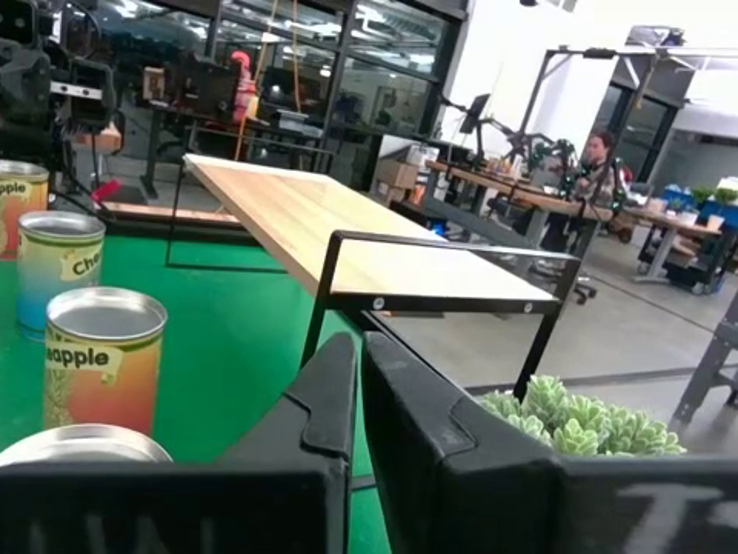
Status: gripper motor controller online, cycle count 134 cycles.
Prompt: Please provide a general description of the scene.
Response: The image shows an indoor workshop or laboratory viewed from behind a dark gripper. Several labelled cans, a wooden shelf with a black metal frame and a green plant are in the foreground. Workbenches, equipment, a seated person and large windows are visible in the background.

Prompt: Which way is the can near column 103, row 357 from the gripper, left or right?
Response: left

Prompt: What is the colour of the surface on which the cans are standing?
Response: The surface is green.

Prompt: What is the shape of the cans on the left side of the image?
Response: The cans are cylindrical.

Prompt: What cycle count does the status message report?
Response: The status message reports a cycle count of 134 cycles.

